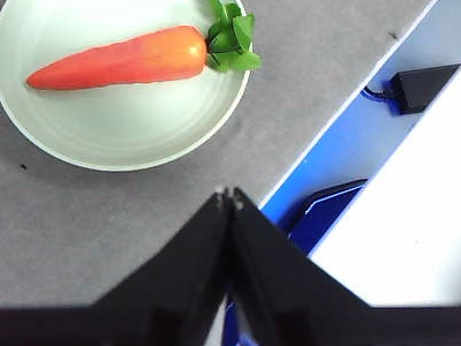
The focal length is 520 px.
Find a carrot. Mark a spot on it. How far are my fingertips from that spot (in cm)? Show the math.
Where the fingertips would meet: at (233, 225), depth ≈ 12.3 cm
Carrot: at (169, 53), depth ≈ 39.7 cm
Ahead = object depth − fingertip depth = 39.7 − 12.3 = 27.4 cm
Right of the fingertips ≈ -4.6 cm
Down from the fingertips ≈ -6.5 cm
Total distance = √(ahead² + right² + down²) = √(27.4² + (-4.6)² + (-6.5)²) = 28.5 cm
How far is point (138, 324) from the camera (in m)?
0.06
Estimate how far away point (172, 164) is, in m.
0.41
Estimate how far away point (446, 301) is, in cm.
37.9
